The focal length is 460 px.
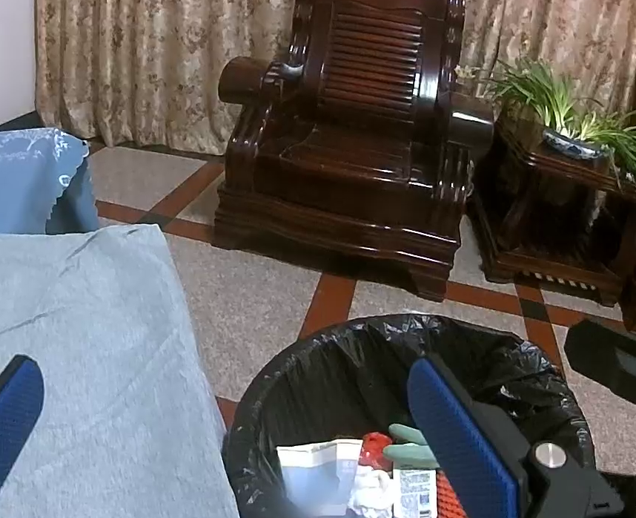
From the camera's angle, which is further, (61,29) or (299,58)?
(61,29)

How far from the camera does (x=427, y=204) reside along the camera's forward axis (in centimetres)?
135.3

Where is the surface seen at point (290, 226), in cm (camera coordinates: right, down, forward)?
(-8.6, -10.3, 145.4)

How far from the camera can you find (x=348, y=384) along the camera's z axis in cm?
48.6

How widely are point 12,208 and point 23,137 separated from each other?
401 millimetres

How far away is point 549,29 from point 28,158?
6.639 feet

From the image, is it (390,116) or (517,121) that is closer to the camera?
(517,121)

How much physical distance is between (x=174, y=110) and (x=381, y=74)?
111.0 cm

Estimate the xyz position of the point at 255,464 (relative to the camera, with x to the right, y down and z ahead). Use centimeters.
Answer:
(-4.3, 15.9, 32.7)

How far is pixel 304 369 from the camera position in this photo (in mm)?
447

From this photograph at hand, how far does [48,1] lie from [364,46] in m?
1.799

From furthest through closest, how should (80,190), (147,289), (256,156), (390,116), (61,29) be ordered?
1. (61,29)
2. (390,116)
3. (256,156)
4. (80,190)
5. (147,289)

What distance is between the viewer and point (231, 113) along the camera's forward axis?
219.9cm

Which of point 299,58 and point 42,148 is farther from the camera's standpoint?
point 299,58

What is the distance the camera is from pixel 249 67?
129.2cm

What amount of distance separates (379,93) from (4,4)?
2009 mm

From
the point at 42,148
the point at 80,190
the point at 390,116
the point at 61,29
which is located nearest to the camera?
the point at 42,148

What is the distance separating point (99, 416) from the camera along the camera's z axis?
0.361 m

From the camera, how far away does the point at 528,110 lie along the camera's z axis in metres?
1.577

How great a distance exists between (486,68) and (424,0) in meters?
0.397

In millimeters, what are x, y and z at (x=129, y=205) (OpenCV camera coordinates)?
(-753, -215, 1716)

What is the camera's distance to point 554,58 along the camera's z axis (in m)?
1.704

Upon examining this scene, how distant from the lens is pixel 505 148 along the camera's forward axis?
167.8 centimetres
